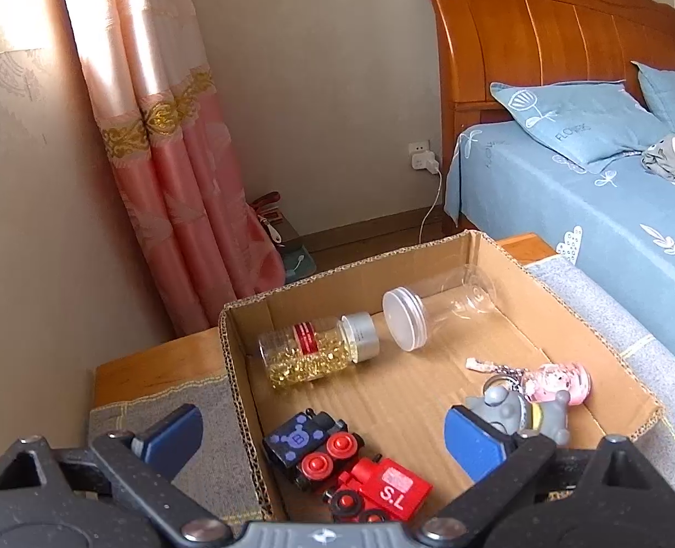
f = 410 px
Give me the depth of the cardboard box at 241,378. Answer: Around 28.3cm.
Out of point 145,16 and the black toy train at 310,444, which one is the farther away? Answer: Point 145,16, I'd say.
Is point 631,99 located more distant from the camera compared to point 489,487? Answer: yes
Is point 165,290 less than 30cm from the camera? Answer: no
Point 553,343 is how far from the camera? Answer: 30.1cm or so.
What's the z-distance of point 481,148 from the camera? Answer: The camera is 110.5cm from point 481,148.
